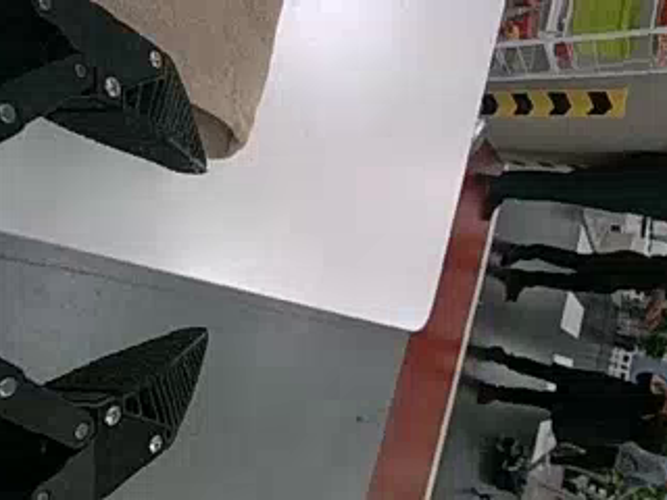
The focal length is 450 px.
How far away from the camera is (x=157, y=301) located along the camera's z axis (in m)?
1.236

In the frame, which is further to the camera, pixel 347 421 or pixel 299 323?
pixel 347 421

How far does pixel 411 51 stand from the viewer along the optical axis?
483 mm

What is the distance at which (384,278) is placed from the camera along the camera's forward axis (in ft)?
1.681

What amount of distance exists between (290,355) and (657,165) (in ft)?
7.037

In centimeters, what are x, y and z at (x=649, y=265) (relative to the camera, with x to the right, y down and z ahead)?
(215.3, 10.8, 289.5)

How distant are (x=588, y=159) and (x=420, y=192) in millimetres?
2626

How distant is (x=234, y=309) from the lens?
4.703 feet

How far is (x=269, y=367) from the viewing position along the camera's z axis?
159.0 cm

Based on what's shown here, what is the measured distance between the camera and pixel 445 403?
2939 millimetres

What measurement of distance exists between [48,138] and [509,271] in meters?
3.752

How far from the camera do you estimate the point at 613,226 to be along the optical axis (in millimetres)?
7310

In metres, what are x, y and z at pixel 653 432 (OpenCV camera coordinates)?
(2.072, 1.185, 2.745)

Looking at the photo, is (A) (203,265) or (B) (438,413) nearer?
(A) (203,265)

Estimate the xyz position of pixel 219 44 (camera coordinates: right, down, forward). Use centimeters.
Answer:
(-7.1, -12.9, 29.0)

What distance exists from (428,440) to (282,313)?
174.9cm

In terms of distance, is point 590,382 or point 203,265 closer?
point 203,265

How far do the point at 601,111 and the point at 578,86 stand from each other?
188 mm

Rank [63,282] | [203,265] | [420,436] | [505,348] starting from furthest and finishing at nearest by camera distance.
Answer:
[505,348] > [420,436] > [63,282] > [203,265]

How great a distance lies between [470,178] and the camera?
2741 mm

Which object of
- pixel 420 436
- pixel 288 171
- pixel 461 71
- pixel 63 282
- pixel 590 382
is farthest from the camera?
pixel 590 382

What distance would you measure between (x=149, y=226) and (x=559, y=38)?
1.719 meters

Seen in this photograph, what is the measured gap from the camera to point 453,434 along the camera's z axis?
314.0cm
